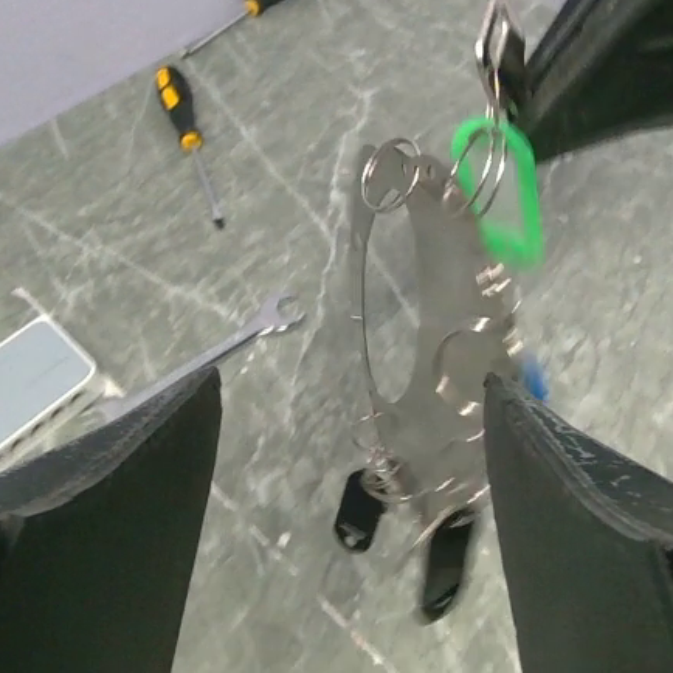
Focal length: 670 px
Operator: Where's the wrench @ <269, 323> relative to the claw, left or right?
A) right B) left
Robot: B) left
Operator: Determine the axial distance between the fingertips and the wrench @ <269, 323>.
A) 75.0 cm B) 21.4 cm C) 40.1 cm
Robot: B) 21.4 cm
